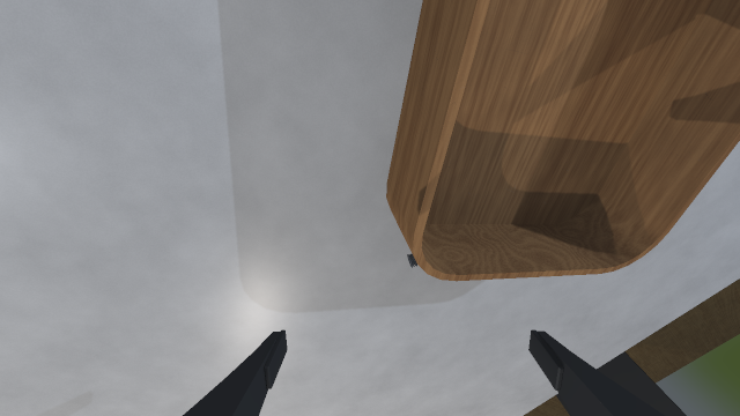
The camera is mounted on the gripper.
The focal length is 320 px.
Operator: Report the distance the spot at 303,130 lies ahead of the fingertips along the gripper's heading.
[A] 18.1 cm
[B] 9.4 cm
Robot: [B]
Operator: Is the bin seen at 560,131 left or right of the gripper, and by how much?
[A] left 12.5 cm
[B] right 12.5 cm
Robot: [B]
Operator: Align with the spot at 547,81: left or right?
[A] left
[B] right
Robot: [B]
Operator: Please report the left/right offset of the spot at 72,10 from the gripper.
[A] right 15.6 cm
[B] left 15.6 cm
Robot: [B]
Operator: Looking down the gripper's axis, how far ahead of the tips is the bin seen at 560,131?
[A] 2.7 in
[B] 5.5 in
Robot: [B]
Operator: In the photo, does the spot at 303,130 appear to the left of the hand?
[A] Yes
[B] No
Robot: [A]
